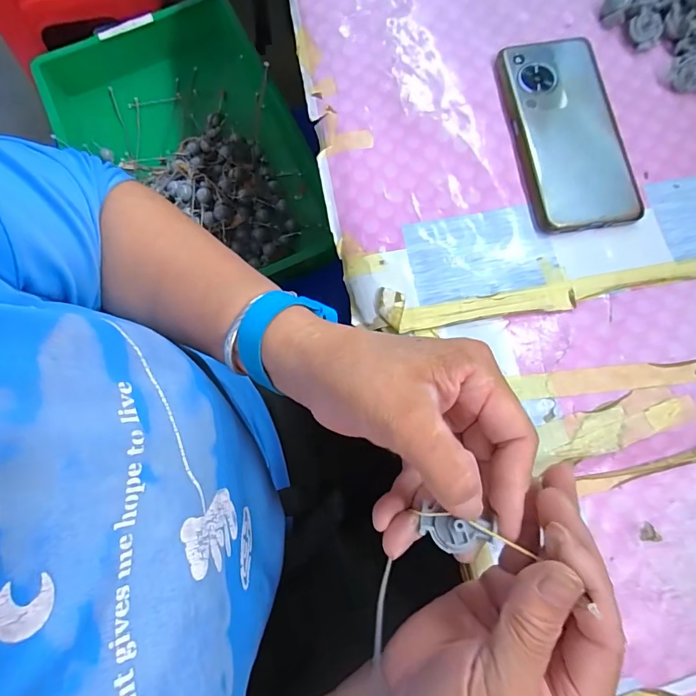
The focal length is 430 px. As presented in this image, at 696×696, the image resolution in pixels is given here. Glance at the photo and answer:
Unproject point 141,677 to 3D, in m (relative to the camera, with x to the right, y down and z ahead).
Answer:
(-0.092, 0.148, 0.193)

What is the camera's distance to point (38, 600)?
16.5 centimetres

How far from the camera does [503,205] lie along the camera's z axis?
1.099 feet

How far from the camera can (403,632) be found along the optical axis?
0.231m

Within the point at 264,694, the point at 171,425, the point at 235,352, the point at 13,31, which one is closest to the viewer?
the point at 171,425

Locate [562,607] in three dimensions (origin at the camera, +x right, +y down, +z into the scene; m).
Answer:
(0.089, 0.107, 0.179)

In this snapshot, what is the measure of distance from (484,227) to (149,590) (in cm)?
31.6

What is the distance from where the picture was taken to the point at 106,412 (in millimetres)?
196

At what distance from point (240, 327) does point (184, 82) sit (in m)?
0.798

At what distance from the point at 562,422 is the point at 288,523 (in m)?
0.227

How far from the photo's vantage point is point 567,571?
17.5 centimetres

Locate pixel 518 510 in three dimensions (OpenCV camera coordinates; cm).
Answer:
(7.8, 7.4, 19.6)

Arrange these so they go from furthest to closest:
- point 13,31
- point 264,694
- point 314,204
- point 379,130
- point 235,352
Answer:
1. point 13,31
2. point 314,204
3. point 379,130
4. point 264,694
5. point 235,352

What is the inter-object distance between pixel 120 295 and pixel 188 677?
8.52 inches

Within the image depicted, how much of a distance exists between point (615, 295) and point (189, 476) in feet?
1.016

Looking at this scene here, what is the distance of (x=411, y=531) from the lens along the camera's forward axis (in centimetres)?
20.7

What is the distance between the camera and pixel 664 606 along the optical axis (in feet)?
0.896

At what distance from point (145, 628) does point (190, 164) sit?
0.697m

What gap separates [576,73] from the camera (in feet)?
1.153

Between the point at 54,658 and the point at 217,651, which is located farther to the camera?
the point at 217,651

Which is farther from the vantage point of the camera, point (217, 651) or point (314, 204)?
point (314, 204)

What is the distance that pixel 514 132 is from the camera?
347 millimetres

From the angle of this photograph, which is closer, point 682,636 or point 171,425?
point 171,425
